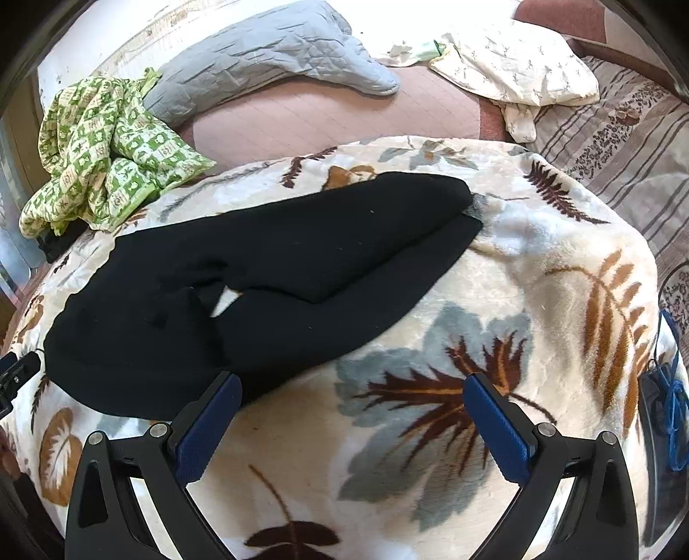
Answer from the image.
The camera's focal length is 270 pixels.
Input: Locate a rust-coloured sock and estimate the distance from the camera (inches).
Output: I can't tell, because I don't see any rust-coloured sock.
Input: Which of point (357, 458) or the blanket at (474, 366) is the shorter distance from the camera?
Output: Point (357, 458).
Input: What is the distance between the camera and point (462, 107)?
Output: 16.0 inches.
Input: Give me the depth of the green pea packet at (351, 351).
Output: There isn't a green pea packet in this view.
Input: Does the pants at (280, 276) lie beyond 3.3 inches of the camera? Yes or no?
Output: Yes.
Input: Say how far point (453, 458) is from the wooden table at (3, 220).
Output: This photo doesn't show any wooden table.
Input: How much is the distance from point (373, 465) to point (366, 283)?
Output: 5.1 inches.
